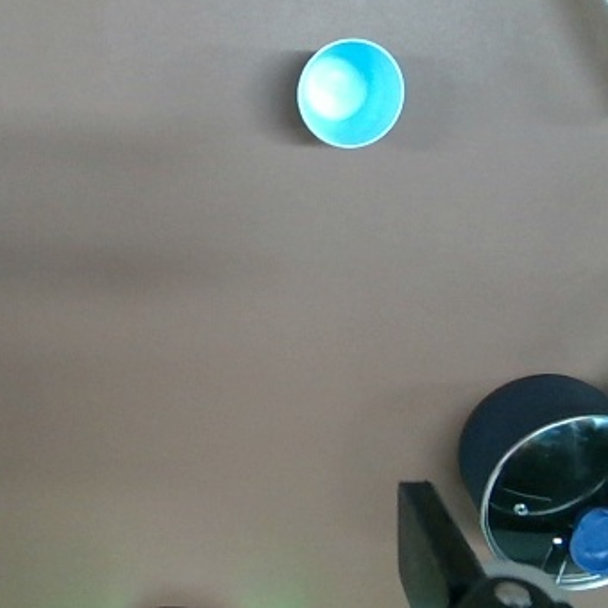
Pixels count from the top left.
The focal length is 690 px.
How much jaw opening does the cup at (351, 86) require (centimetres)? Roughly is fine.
8 cm

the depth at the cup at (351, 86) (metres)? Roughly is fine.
0.56 m

